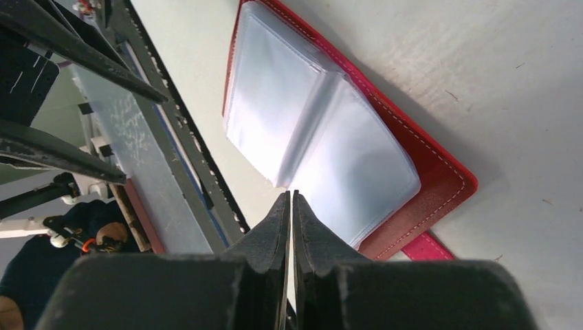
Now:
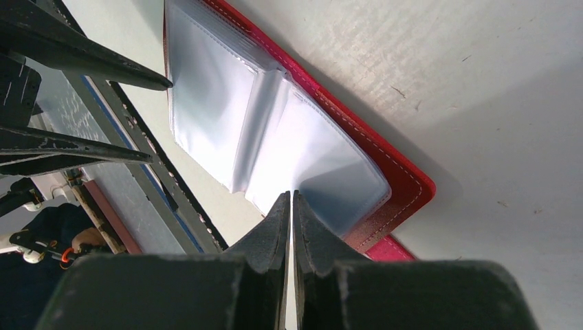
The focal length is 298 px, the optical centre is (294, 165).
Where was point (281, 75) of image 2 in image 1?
[341, 76]
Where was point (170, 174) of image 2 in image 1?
[212, 172]
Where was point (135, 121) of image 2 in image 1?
[185, 121]
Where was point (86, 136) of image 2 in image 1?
[131, 135]
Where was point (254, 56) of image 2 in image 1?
[317, 59]
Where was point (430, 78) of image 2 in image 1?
[484, 83]
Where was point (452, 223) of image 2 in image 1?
[495, 220]
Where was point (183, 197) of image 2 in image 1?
[221, 196]
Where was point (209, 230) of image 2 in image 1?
[242, 229]
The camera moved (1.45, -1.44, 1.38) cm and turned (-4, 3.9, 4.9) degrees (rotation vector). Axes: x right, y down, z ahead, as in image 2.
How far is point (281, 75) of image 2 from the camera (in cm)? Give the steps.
In image 1: (341, 76)
Lens distortion: small
Without the rotation = (341, 76) rotated by (4, -3.9, -4.9) degrees = (313, 51)
Disparity in x = 313 - 281 = 32 px
Pixels from centre = 313 - 294 = 19 px
Depth = (focal length * move right - pixels from centre * move ahead) / disparity = (298 * 1.45 - 19 * 1.38) / 32 = (432.1 - 26.22) / 32 = 405.88 / 32 = 12.7 cm
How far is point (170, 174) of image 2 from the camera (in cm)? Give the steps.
In image 1: (212, 172)
Lens distortion: small
Without the rotation = (212, 172) rotated by (4, -3.9, -4.9) degrees = (190, 159)
Disparity in x = 190 - 170 = 20 px
Pixels from centre = 190 - 294 = -104 px
Depth = (focal length * move right - pixels from centre * move ahead) / disparity = (298 * 1.45 - (-104) * 1.38) / 20 = (432.1 - (-143.52)) / 20 = 575.62 / 20 = 28.8 cm
